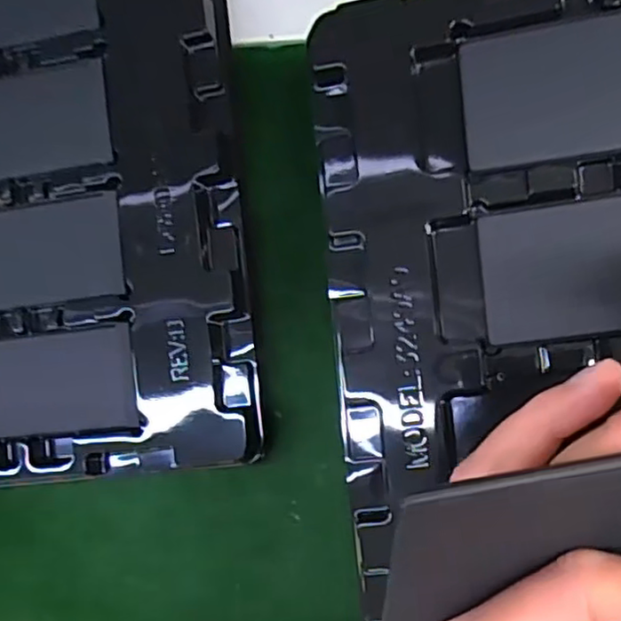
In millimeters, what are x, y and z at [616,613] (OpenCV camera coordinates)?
(63, 62, 123)

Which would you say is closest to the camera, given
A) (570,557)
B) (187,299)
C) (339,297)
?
(570,557)

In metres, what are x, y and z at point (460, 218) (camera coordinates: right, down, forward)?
(0.055, -0.033, 0.238)

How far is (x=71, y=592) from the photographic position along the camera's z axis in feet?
1.068

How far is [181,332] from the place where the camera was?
0.300m

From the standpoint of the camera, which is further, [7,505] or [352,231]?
[7,505]

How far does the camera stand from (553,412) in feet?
0.548

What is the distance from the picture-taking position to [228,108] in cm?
31.6

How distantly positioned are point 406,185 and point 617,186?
0.244ft

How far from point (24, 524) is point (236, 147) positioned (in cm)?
21.7

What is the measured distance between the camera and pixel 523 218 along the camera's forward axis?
0.770ft

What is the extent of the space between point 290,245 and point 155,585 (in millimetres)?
178

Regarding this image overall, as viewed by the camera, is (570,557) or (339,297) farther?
(339,297)

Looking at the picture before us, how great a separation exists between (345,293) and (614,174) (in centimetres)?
10.5

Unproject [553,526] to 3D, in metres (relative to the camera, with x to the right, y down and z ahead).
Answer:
(0.059, 0.052, 0.148)

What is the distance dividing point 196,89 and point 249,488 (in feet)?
0.605

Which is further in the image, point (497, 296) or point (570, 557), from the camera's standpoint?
point (497, 296)

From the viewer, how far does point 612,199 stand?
228 mm

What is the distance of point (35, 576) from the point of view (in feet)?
1.092

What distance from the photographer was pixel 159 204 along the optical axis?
308mm

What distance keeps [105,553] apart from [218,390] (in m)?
0.108

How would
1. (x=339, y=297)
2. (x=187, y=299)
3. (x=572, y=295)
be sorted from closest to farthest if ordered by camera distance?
(x=572, y=295), (x=339, y=297), (x=187, y=299)

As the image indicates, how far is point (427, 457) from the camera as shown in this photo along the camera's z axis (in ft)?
0.742
